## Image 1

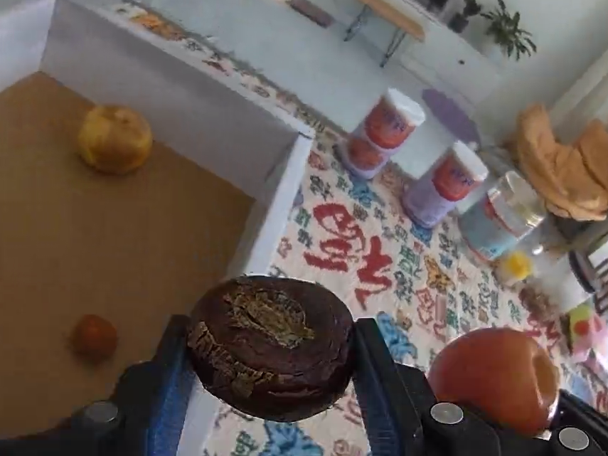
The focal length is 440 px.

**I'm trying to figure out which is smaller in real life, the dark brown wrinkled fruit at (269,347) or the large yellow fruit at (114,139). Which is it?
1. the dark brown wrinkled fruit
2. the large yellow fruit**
1. the dark brown wrinkled fruit

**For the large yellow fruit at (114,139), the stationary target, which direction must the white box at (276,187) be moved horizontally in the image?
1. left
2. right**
1. left

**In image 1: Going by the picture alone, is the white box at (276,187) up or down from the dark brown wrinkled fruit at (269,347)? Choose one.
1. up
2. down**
1. up

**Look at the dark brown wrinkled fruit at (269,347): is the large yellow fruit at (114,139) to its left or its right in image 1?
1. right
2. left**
2. left

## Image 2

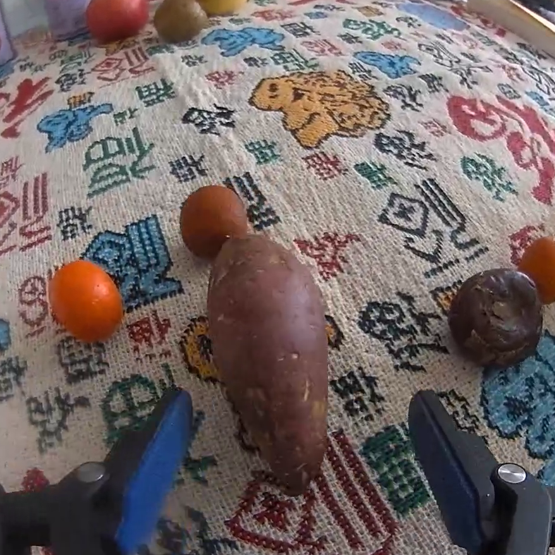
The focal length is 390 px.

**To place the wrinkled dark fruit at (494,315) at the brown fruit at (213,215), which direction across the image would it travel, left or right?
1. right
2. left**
2. left

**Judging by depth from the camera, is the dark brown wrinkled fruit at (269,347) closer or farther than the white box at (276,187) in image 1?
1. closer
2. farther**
1. closer

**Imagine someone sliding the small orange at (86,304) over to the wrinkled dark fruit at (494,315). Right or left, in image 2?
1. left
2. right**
2. right

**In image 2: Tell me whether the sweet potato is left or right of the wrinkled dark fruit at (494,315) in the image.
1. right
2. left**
2. left

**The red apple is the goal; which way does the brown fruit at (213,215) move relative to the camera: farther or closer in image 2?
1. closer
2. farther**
2. farther

